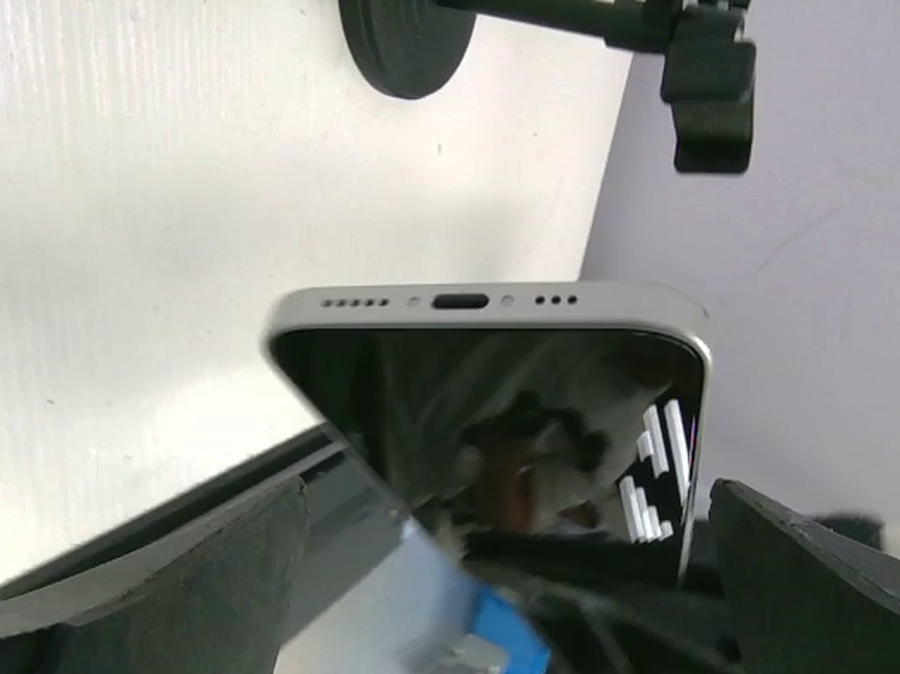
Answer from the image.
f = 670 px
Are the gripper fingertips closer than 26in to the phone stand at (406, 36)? yes
